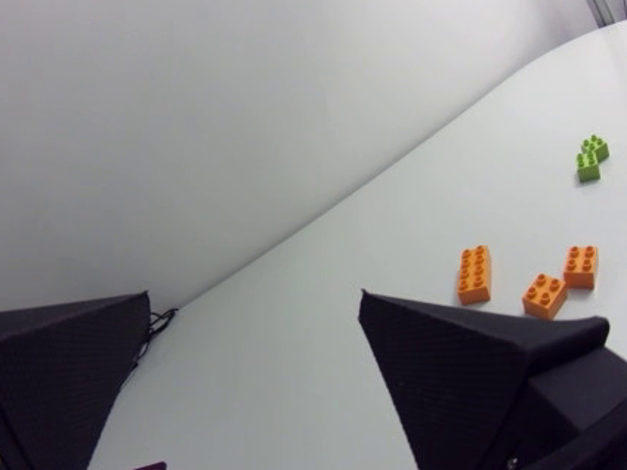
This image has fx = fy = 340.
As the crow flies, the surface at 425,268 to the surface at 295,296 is 0.226 m.
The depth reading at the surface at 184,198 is 0.743 m.
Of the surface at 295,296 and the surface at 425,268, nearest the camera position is the surface at 425,268.
